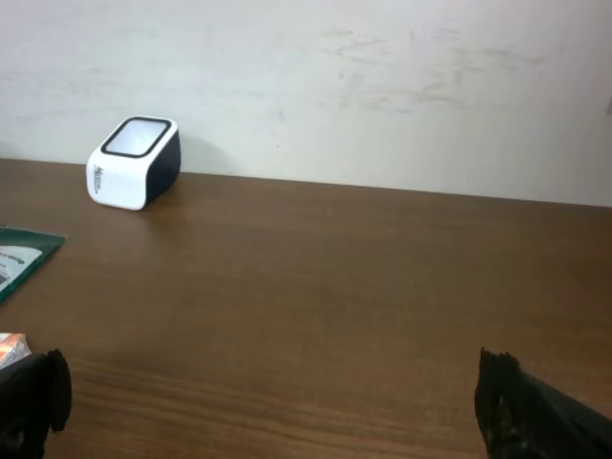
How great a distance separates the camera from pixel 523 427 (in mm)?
82

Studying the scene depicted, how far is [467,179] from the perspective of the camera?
62.2cm

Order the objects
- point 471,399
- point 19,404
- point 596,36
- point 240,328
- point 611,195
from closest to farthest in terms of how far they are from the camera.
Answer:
point 19,404
point 471,399
point 240,328
point 596,36
point 611,195

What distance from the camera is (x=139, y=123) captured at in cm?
55.7

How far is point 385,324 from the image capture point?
1.207 ft

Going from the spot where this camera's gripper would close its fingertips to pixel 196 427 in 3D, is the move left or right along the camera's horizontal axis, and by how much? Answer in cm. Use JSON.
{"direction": "left", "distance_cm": 6.1}

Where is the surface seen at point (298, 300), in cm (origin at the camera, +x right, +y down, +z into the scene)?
(-0.8, 6.6, 38.7)

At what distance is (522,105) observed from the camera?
0.570 m

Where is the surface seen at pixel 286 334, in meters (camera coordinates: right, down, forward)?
(-0.017, 0.088, 0.345)

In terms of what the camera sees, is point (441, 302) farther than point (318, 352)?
Yes

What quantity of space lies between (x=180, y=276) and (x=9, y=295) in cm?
15.8

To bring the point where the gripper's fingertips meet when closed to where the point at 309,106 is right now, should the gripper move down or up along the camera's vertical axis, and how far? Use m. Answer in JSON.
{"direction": "up", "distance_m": 0.207}

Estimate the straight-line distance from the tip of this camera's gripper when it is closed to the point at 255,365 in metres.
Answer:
0.232

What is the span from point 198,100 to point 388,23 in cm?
27.4

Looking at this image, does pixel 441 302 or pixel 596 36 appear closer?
pixel 441 302

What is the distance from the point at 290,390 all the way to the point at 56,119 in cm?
57.2

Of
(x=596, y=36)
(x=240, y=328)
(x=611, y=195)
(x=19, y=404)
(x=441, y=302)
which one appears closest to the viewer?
(x=19, y=404)

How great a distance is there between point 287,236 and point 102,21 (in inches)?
15.59

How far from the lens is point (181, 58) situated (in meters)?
0.559

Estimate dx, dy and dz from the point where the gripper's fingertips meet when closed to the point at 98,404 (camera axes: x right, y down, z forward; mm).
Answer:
(-131, 86, 175)

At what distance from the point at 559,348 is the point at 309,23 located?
1.477 feet

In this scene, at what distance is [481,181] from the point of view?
0.623 metres

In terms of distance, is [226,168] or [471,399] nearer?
[471,399]

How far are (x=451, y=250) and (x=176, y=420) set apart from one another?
349 millimetres

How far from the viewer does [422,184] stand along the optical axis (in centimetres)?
63.0

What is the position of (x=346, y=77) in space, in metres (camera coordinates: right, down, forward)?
(0.052, -0.205, 0.562)

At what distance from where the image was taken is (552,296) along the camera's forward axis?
1.402 ft
